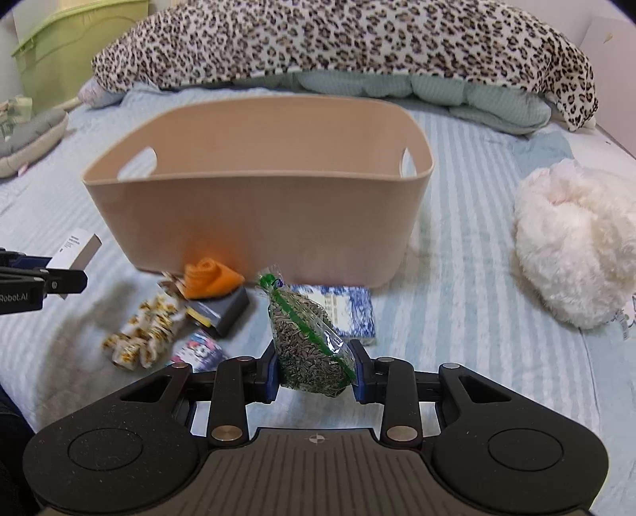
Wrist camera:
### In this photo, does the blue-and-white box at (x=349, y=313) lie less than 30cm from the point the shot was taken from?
Yes.

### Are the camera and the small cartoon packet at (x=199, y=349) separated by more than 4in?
Yes.

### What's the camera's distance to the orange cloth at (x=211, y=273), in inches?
Approx. 8.2in.

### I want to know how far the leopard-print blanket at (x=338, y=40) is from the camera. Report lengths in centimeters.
Approx. 52.3cm.

